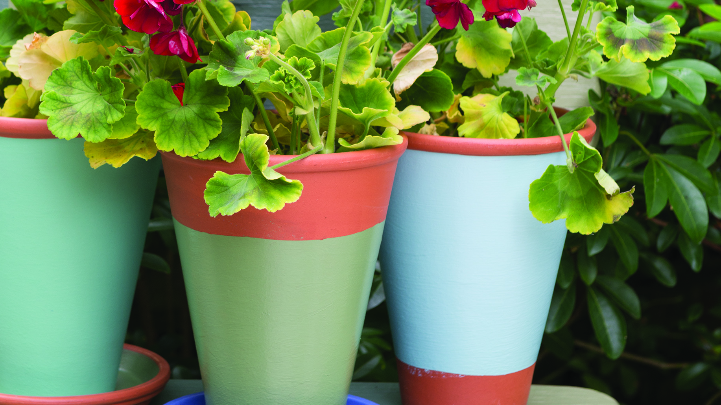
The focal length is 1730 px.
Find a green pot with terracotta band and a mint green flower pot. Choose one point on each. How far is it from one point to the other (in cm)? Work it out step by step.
Green pot with terracotta band: at (282, 295), depth ~ 103.2 cm
Mint green flower pot: at (47, 251), depth ~ 112.1 cm
Difference across the image ~ 14.9 cm
Depth difference = 112.1 - 103.2 = 8.9 cm
Total distance = sqrt(difference across the image**2 + depth difference**2) = sqrt(14.9**2 + 8.9**2) = 17.4 cm
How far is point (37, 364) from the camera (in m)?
1.140
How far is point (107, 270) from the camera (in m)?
1.140
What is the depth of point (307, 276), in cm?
103.0
